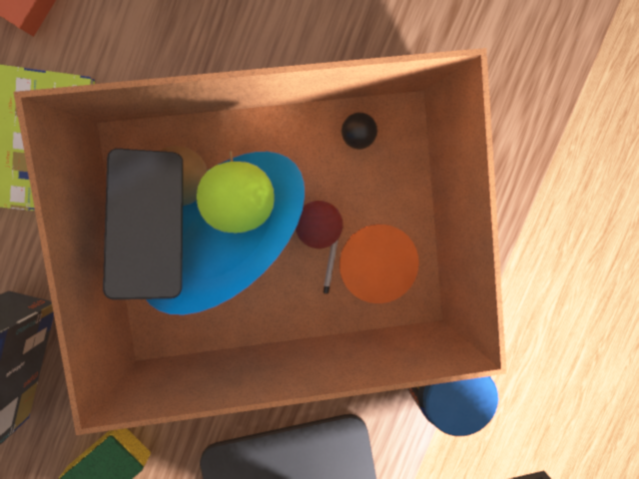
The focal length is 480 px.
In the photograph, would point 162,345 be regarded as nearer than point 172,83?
No

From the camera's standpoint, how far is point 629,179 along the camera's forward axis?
1548 mm

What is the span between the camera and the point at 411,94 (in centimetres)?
58.6

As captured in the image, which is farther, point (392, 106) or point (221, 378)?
point (392, 106)

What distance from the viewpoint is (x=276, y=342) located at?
1.985 ft

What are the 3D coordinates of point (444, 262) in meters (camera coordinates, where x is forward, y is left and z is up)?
(0.585, -0.153, -0.029)

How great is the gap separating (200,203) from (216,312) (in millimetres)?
195

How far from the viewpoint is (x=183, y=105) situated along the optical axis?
0.507 meters

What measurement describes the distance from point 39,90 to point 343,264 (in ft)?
1.198

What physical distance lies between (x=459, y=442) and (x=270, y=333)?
49.67 inches

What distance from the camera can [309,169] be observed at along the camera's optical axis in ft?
1.922

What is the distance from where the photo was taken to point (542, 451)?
163.4cm

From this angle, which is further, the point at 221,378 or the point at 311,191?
the point at 311,191

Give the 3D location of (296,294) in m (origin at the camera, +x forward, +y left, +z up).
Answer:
(0.602, 0.029, -0.069)

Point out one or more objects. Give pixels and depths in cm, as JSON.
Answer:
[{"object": "ball", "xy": [319, 225], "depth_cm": 53.8}, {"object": "pencil", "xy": [329, 267], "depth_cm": 59.5}, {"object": "coaster", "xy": [378, 263], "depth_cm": 60.3}]

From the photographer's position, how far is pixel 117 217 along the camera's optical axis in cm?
45.6

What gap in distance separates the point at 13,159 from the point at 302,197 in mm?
345

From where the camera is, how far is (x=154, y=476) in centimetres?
61.7
